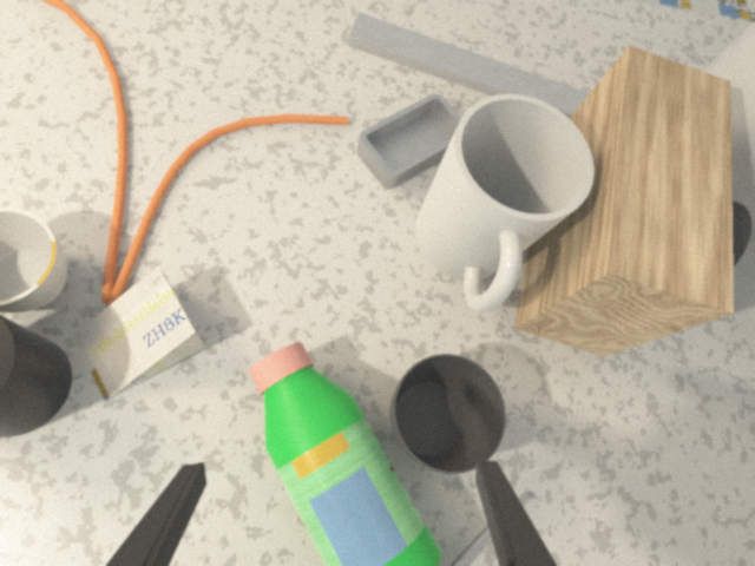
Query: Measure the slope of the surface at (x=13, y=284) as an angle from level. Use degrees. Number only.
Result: 0
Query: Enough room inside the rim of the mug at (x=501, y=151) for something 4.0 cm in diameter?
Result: yes
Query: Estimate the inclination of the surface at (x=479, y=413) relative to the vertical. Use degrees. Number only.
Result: 14
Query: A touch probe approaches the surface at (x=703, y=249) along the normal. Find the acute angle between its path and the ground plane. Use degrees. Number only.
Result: 90
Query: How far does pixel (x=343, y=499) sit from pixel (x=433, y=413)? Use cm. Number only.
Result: 7.9
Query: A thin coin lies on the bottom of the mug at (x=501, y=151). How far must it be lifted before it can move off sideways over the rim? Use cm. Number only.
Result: 8.4
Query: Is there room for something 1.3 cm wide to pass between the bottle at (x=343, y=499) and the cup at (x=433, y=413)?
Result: no
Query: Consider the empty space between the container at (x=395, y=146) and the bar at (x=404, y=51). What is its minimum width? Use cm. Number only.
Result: 3.0
